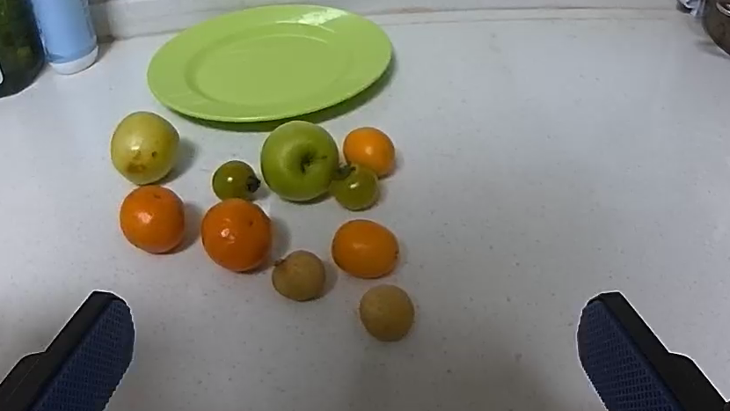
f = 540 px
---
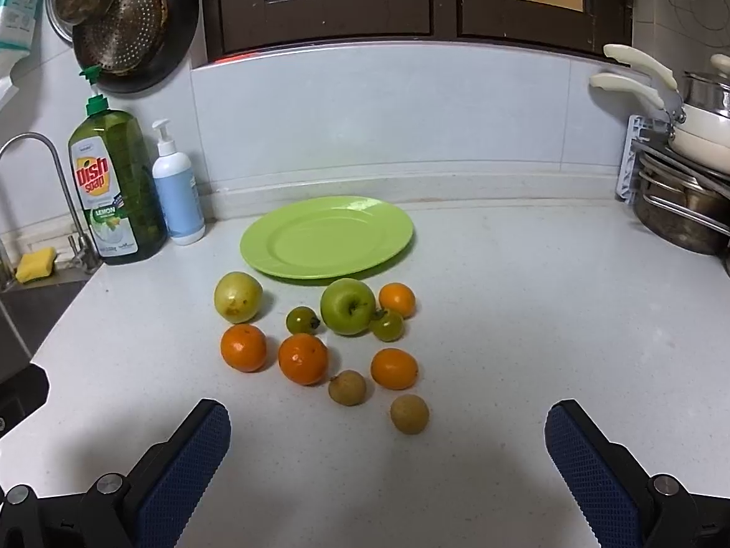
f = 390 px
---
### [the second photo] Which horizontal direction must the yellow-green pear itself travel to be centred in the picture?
right

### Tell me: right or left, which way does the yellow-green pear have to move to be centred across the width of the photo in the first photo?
right

